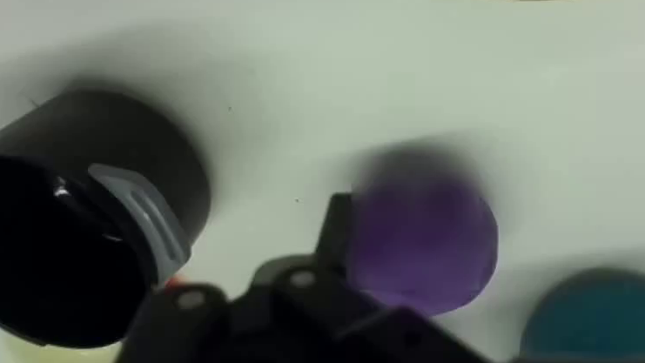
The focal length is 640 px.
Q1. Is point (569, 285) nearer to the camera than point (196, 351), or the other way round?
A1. point (196, 351)

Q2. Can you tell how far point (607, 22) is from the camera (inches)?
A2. 11.0

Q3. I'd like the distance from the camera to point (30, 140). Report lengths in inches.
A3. 11.6

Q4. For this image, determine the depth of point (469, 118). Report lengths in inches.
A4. 12.7

